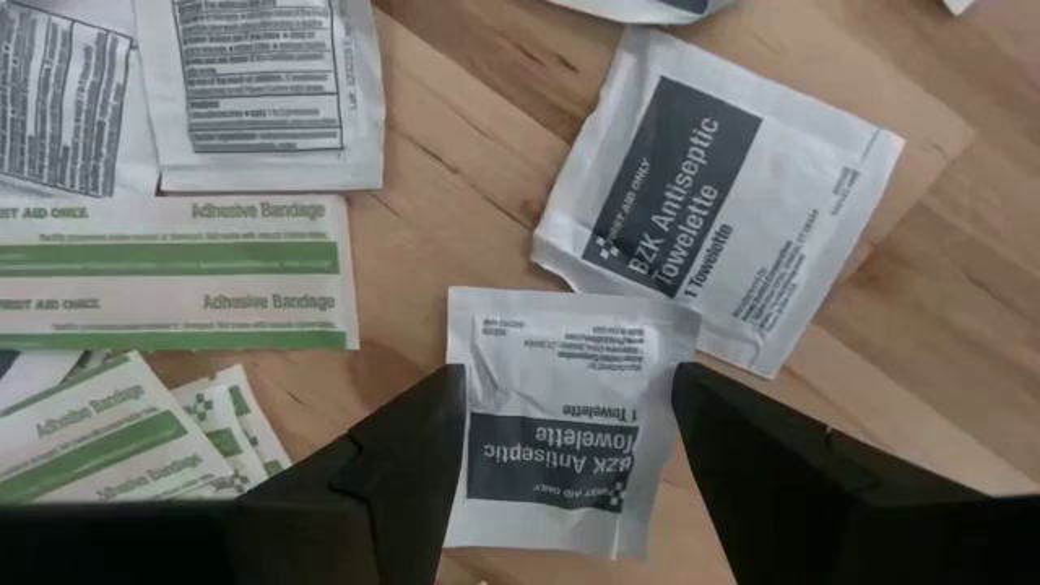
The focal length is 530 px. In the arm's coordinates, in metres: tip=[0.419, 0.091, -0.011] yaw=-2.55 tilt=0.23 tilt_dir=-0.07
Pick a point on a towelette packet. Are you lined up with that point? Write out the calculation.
Towelette packet: at (486, 351)
Spot straight below the gripper: (580, 383)
Offset right in the picture ≈ -0.020 m
Offset up in the picture ≈ 0.006 m
Picture right, in the arm's axes = (cos(yaw), sin(yaw)) = (cos(-2.55), sin(-2.55)) = (-0.830, -0.558)
Picture up, in the arm's axes = (-sin(yaw), cos(yaw)) = (0.558, -0.830)
Move = offset right · picture right + offset up · picture up = -0.020 · (-0.830, -0.558) + 0.006 · (0.558, -0.830) = (0.020, 0.006) m
New position = tip + move = (0.419, 0.091) + (0.020, 0.006) = (0.439, 0.097) m
Distance to move = √(0.020² + 0.006²) = 0.021 m
Lined up (within 0.02 m)? 0.021 ≥ 0.02, so no
